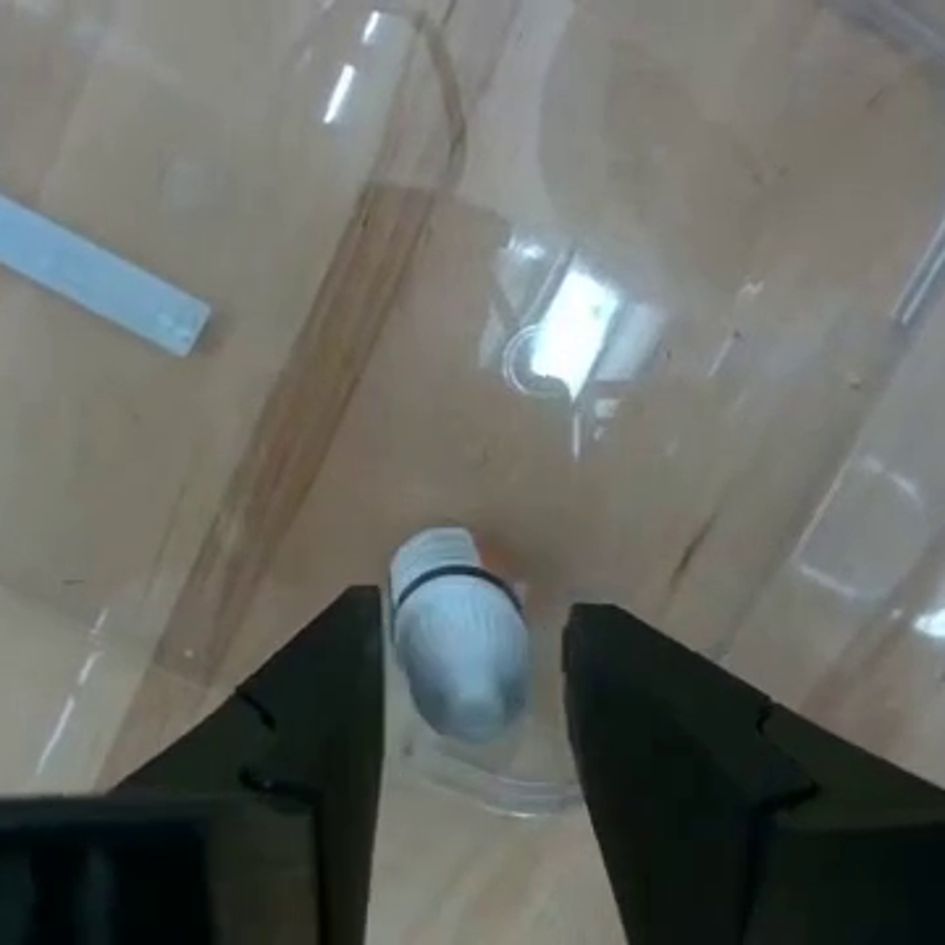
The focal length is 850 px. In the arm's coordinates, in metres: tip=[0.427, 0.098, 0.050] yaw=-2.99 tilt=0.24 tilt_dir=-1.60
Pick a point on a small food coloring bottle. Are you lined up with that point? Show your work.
Small food coloring bottle: at (455, 631)
Spot straight below the gripper: (484, 629)
Offset right in the picture ≈ -0.004 m
Offset up in the picture ≈ 0.002 m
Picture right, in the arm's axes = (cos(yaw), sin(yaw)) = (cos(-2.99), sin(-2.99)) = (-0.989, -0.151)
Picture up, in the arm's axes = (-sin(yaw), cos(yaw)) = (0.151, -0.989)
Move = offset right · picture right + offset up · picture up = -0.004 · (-0.989, -0.151) + 0.002 · (0.151, -0.989) = (0.004, -0.001) m
Goal = tip + move = (0.427, 0.098) + (0.004, -0.001) = (0.431, 0.097) m
Distance to move = √(0.004² + (-0.001)²) = 0.004 m
Lined up (within 0.02 m)? 0.004 < 0.02, so yes
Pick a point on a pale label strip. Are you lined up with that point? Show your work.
Pale label strip: at (74, 269)
Spot straight below the gripper: (484, 629)
Offset right in the picture ≈ -0.059 m
Offset up in the picture ≈ 0.050 m
Picture right, in the arm's axes = (cos(yaw), sin(yaw)) = (cos(-2.99), sin(-2.99)) = (-0.989, -0.151)
Picture up, in the arm's axes = (-sin(yaw), cos(yaw)) = (0.151, -0.989)
Move = offset right · picture right + offset up · picture up = -0.059 · (-0.989, -0.151) + 0.050 · (0.151, -0.989) = (0.066, -0.041) m
Goal = tip + move = (0.427, 0.098) + (0.066, -0.041) = (0.493, 0.057) m
Distance to move = √(0.066² + (-0.041)²) = 0.078 m
Lined up (within 0.02 m)? 0.078 ≥ 0.02, so no
